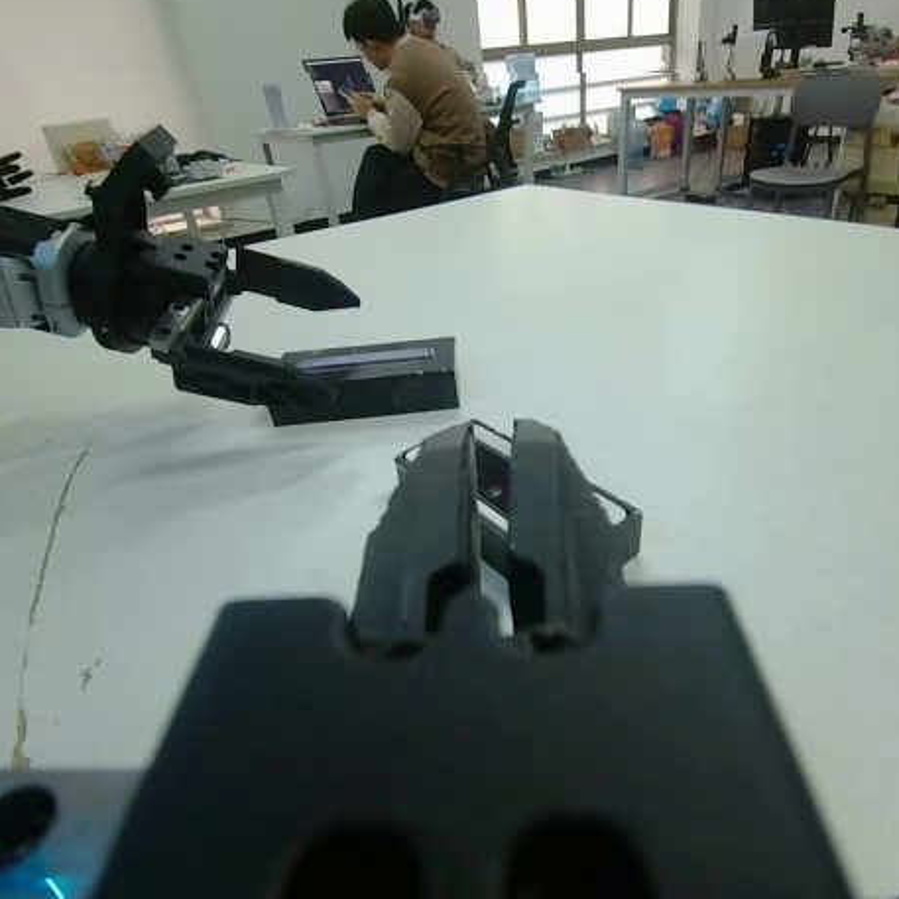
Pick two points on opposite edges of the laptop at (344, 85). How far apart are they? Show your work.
Real size ~ 27.5 cm
Edge pixels: (319, 97), (368, 76)
Size in the image = sqrt((368 - 319)**2 + (97 - 76)**2) = 53 px
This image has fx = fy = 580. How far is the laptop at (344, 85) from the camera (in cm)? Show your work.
Distance = focal length * real size / size in the image = 580 * 27.5 / 53 = 300.9 cm
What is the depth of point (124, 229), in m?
0.304
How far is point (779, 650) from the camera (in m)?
0.191
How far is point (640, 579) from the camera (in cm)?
22.2
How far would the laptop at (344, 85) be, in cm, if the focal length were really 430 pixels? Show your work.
Distance = focal length * real size / size in the image = 430 * 27.5 / 53 = 223.1 cm
